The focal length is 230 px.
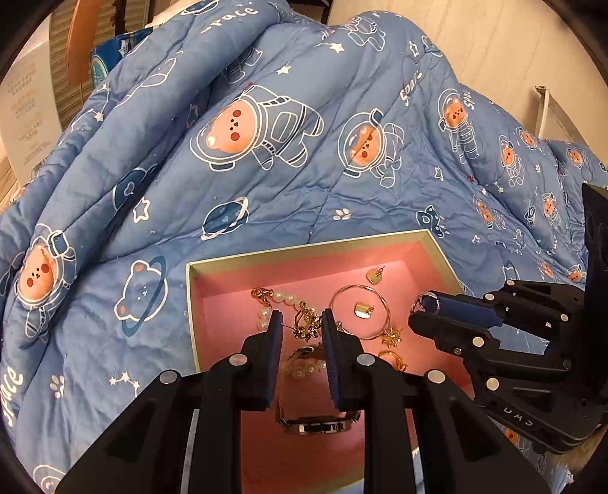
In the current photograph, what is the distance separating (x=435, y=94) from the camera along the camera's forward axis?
235 millimetres

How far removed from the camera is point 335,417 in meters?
0.107

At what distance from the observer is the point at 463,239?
0.906ft

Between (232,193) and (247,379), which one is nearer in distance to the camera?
(247,379)

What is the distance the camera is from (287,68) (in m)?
0.153

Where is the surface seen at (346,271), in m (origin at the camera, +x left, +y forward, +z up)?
(-0.039, 0.206, -0.014)

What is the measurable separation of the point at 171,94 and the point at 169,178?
0.236 ft

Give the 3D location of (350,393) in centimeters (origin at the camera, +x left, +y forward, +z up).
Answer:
(-1.6, 6.7, -4.6)

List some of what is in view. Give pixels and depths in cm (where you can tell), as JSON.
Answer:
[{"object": "pearl bracelet", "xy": [289, 298]}, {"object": "watch", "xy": [315, 421], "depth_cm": 10.2}, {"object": "wall", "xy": [475, 38]}, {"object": "blue space-bear quilt", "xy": [266, 152], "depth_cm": 18.2}, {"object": "thin gold hoop", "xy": [383, 303]}, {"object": "small gold charm", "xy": [374, 275], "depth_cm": 20.9}]

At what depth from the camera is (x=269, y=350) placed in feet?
0.290

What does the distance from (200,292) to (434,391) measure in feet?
0.511

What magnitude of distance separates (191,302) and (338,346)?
83 millimetres

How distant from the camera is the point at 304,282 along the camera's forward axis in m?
0.192

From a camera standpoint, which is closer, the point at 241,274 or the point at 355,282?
the point at 241,274

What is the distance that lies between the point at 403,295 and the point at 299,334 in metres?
0.107

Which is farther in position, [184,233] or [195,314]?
[184,233]

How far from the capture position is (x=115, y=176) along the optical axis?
12.4 cm

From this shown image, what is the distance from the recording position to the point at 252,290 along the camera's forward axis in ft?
0.581
